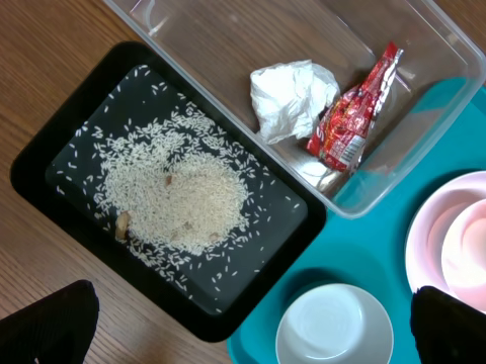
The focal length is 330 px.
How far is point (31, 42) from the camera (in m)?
0.34
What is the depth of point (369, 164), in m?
0.35
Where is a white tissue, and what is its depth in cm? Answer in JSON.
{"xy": [294, 87], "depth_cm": 31.0}
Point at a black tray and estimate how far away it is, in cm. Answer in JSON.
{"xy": [211, 313], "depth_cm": 36.5}
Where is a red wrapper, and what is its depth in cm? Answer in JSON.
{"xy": [337, 142], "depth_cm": 32.8}
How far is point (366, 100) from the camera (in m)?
0.32
